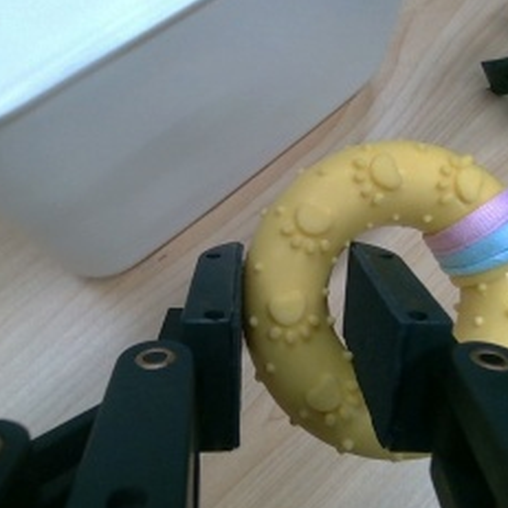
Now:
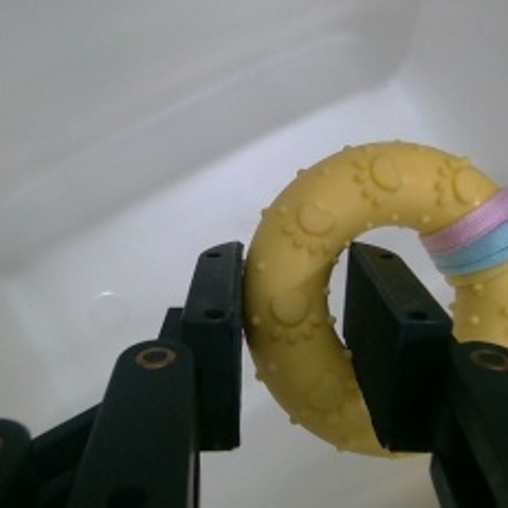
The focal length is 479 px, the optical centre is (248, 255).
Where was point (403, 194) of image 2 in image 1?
moved
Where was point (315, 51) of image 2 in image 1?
out of view
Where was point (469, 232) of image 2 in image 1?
moved
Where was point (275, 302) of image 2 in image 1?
moved
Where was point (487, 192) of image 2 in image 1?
moved
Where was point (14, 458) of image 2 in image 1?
on the gripper
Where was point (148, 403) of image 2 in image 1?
on the gripper
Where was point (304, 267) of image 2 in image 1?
moved
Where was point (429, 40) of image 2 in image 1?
out of view
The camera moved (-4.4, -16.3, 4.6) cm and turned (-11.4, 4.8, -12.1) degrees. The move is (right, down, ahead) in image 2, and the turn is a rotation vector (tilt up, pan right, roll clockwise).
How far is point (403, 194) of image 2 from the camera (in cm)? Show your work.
Same point in image 1: it moved, so can't triangulate
Estimated depth: about 8.7 cm
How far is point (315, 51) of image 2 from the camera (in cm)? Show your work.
Same point in image 1: out of view, so can't triangulate
Estimated depth: about 25.2 cm
